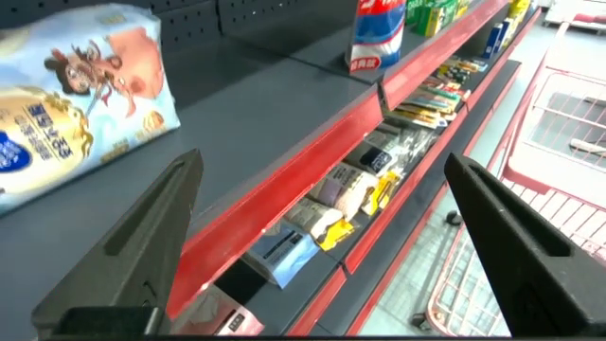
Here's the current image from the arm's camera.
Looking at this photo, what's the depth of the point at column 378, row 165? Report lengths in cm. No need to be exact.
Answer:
76 centimeters.
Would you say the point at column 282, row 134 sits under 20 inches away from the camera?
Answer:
Yes.
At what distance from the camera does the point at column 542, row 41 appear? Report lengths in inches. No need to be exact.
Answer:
109 inches.
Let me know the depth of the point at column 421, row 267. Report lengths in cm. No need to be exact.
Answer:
121 centimeters.
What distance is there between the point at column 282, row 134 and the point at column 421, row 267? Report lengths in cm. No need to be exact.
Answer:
110 centimeters.
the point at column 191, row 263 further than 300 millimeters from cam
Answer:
No.
